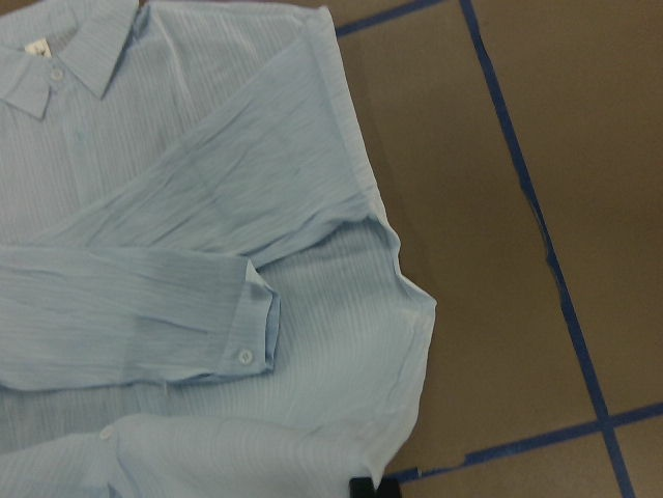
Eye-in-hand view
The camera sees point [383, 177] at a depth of 43.6 cm.
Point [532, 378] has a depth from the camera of 40.5 cm.
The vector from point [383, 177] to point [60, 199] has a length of 31.4 cm.
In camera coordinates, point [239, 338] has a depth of 43.7 cm.
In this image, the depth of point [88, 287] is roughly 45.7 cm.
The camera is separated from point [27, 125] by 48.0 cm.
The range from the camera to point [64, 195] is 46.7 cm.
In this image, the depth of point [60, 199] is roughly 46.7 cm.
